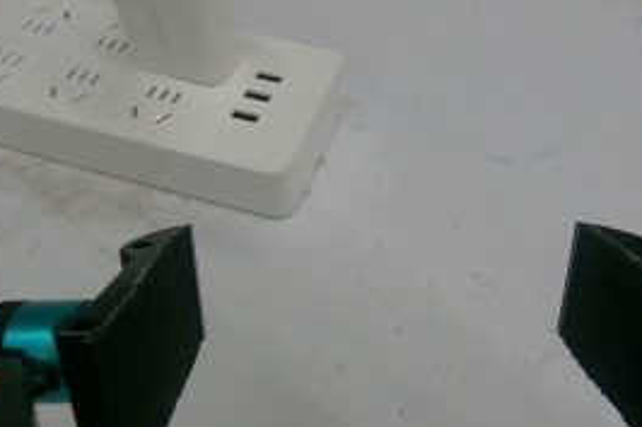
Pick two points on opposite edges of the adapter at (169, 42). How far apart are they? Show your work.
Actual size ≈ 5.0 cm
Edges: (129, 42), (240, 42)
Size in the image = 240 − 129 = 111 px
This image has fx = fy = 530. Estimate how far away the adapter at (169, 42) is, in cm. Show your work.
Depth = focal length × actual size / size in the image = 530 × 5.0 / 111 = 23.9 cm
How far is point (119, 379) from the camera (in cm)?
7.7
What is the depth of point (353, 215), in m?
0.240
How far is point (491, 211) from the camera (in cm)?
24.3
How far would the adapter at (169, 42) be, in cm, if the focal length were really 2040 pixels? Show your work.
Depth = focal length × actual size / size in the image = 2040 × 5.0 / 111 = 91.9 cm
